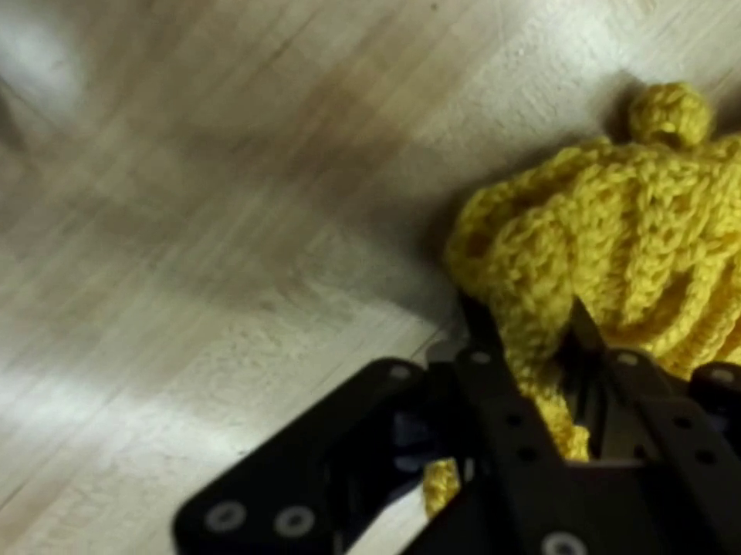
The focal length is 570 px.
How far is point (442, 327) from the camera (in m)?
0.174
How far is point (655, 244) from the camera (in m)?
0.158
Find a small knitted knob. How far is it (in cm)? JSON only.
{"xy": [671, 116], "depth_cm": 15.2}
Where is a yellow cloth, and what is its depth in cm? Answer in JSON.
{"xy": [726, 243], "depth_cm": 17.2}
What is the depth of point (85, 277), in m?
0.129
